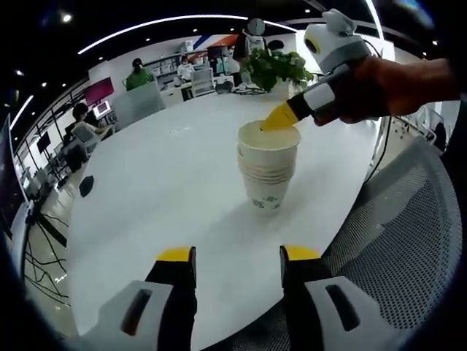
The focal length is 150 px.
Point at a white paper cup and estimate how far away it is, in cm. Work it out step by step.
Position in the image: (255, 140)
Endpoints: (238, 139), (296, 151)
Size in the image = sqrt((296 - 238)^2 + (151 - 139)^2) = 59 px
Actual size ≈ 6.9 cm
Depth = focal length * actual size / size in the image = 150 * 6.9 / 59 = 17.5 cm
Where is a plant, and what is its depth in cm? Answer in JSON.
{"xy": [266, 67], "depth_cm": 59.4}
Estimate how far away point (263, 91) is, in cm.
91.6
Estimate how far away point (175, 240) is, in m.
0.217
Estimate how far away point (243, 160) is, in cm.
18.3
